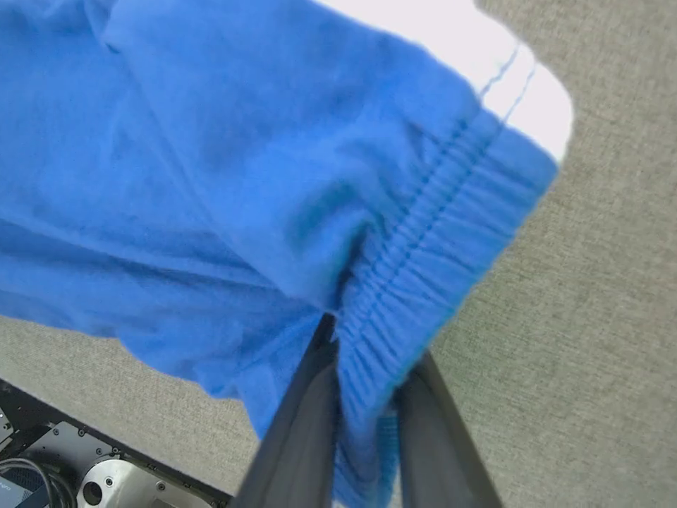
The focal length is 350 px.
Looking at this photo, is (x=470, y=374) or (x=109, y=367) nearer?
(x=470, y=374)

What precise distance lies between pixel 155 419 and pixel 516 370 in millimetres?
157

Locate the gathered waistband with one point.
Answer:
[426,232]

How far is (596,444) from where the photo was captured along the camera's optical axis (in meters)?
0.127

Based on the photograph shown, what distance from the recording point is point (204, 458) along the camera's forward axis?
0.161 metres

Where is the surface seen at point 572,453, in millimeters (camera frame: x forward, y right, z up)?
(129, 93, -79)

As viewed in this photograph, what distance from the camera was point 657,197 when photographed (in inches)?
4.57

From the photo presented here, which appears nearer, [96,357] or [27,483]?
[96,357]

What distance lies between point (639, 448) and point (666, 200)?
0.097 m

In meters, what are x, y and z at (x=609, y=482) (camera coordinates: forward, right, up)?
(0.128, 0.109, -0.092)

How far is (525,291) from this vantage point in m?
0.124

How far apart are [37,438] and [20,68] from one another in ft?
1.419

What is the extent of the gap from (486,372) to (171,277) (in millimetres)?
125

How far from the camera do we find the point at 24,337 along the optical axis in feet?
0.549

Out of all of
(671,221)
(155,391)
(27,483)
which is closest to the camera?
(671,221)

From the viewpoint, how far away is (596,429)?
126 mm

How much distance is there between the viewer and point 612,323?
12.1 cm

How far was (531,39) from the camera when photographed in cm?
11.9
